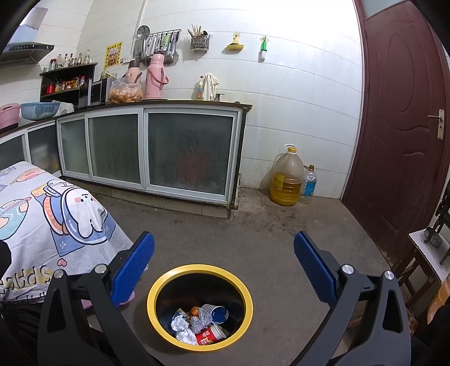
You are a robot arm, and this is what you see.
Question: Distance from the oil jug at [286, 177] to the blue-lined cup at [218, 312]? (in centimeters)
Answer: It comes to 119.1 centimeters.

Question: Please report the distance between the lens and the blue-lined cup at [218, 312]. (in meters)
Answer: 0.468 meters.

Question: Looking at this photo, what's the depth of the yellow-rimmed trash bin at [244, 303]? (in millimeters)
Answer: Somewhere near 391 millimeters.

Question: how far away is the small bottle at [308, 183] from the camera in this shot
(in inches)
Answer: Estimated at 58.3 inches.

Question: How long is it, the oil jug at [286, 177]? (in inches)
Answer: Probably 21.2 inches.

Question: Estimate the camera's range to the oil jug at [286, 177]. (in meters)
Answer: 1.405 meters, roughly.

